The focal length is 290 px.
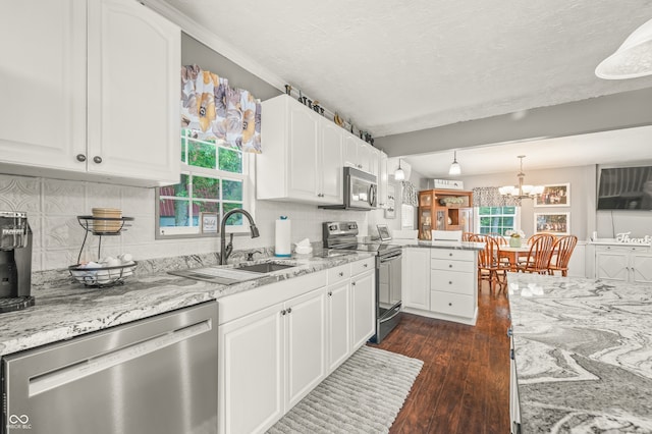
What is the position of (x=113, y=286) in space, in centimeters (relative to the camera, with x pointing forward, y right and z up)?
(125, -91, -30)

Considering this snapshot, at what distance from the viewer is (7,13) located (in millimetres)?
963

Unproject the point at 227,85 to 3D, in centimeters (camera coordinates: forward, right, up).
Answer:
(202, -68, 91)

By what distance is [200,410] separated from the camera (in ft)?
3.83

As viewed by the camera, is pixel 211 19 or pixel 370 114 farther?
pixel 370 114

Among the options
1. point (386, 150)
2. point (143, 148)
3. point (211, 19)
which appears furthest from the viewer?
point (386, 150)

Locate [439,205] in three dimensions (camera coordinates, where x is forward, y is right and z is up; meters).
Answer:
(7.07, 2.75, 0.28)

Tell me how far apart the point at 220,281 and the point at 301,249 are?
1092 millimetres

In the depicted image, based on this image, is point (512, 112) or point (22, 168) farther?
point (512, 112)

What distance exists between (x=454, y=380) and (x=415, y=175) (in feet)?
17.6

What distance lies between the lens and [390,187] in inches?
196

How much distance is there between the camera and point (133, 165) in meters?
1.29

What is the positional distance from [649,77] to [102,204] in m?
4.24

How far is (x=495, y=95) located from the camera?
293 cm

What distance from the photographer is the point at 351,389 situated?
204 cm

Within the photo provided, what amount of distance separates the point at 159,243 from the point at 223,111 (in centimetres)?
97

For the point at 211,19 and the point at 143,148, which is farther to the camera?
the point at 211,19

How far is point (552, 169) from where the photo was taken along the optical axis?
6266 mm

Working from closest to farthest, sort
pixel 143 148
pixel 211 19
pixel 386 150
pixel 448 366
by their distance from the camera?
pixel 143 148 < pixel 211 19 < pixel 448 366 < pixel 386 150

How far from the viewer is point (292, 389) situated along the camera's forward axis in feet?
5.61

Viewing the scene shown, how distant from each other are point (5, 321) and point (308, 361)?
1432mm

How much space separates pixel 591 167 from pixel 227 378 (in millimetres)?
7541

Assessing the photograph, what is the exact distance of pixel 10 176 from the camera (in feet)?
3.92
